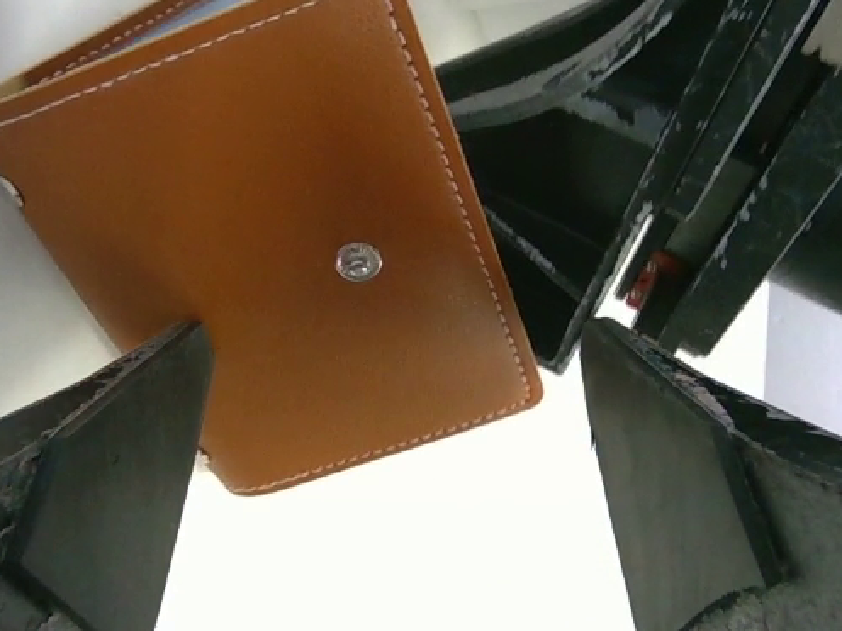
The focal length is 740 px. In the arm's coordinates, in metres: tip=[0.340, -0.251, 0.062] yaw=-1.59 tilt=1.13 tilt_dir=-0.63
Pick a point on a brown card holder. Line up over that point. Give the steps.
Brown card holder: at (224, 151)
Where the gripper would land: (394, 334)
Error right in the image ≈ -0.034 m
Error up in the image ≈ 0.035 m
Image right, in the arm's axes = (cos(yaw), sin(yaw)) = (cos(-1.59), sin(-1.59)) = (-0.019, -1.000)
Image up, in the arm's axes = (-sin(yaw), cos(yaw)) = (1.000, -0.019)
Move = error right × image right + error up × image up = -0.034 × (-0.019, -1.000) + 0.035 × (1.000, -0.019) = (0.036, 0.033) m
Goal = tip + move = (0.340, -0.251) + (0.036, 0.033) = (0.376, -0.218) m
Distance to move = √(0.036² + 0.033²) = 0.049 m
Already lined up (within 0.02 m)? 0.049 ≥ 0.02, so no
